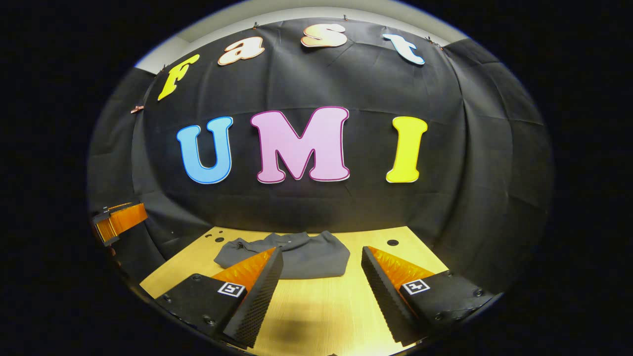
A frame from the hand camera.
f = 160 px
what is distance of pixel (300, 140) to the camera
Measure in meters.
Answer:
about 0.55 meters
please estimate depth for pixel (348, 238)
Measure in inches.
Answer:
about 28 inches
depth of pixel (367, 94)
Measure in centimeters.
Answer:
about 48 centimeters
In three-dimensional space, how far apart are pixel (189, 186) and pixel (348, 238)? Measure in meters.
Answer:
about 0.88 meters
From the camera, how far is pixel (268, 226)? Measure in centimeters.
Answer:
about 76 centimeters
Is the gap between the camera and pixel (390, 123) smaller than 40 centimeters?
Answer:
no
